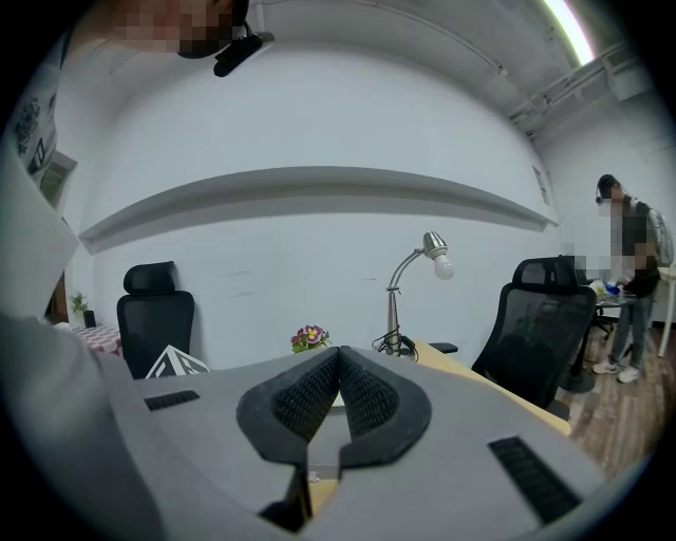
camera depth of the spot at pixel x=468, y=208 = 94.4 centimeters.
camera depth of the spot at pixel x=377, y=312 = 80.7 centimeters.
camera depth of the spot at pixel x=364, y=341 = 79.4 centimeters.
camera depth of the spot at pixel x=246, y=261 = 70.2 centimeters.
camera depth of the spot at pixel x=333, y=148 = 62.8 centimeters.
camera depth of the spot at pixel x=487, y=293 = 95.3 centimeters.
